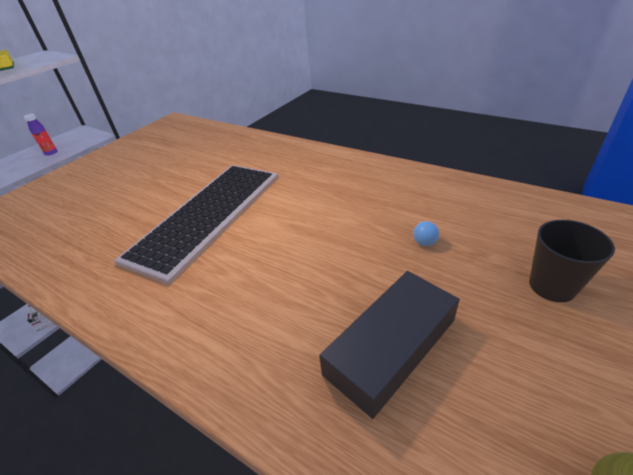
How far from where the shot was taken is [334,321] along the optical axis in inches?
21.08

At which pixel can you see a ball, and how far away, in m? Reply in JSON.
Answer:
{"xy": [426, 233], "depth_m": 0.612}

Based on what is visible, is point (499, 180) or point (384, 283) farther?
point (499, 180)

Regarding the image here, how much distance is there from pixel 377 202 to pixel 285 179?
0.227 metres

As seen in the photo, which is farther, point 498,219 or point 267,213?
point 267,213

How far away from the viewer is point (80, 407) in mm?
1437

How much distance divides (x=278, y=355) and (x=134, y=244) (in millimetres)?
374

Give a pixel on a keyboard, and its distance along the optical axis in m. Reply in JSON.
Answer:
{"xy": [195, 224], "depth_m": 0.714}

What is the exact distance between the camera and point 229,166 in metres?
0.916

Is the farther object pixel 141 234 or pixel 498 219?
pixel 141 234

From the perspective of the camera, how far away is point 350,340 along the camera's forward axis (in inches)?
17.80

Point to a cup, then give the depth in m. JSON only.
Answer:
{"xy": [562, 271], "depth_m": 0.484}

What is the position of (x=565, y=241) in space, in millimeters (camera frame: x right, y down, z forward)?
(363, 5, 537)

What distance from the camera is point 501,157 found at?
8.562ft

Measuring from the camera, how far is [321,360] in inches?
17.51

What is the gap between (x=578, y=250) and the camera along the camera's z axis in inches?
20.90

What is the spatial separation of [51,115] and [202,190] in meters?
1.866

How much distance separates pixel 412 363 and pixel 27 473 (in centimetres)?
153.2

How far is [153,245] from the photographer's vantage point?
0.674 m

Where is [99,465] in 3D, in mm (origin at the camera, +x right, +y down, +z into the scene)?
(-749, 784, 1271)

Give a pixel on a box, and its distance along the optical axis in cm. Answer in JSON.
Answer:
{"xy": [388, 341], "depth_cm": 44.6}
